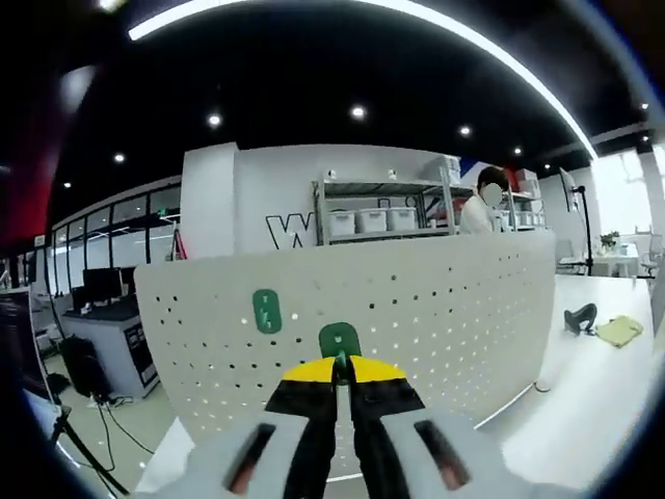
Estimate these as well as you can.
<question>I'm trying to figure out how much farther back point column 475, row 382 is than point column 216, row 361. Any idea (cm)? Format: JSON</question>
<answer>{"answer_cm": 6.4}</answer>
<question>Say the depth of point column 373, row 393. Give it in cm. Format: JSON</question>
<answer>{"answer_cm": 6.9}</answer>
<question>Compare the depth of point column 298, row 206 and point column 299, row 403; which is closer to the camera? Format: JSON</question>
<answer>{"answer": "point column 299, row 403"}</answer>
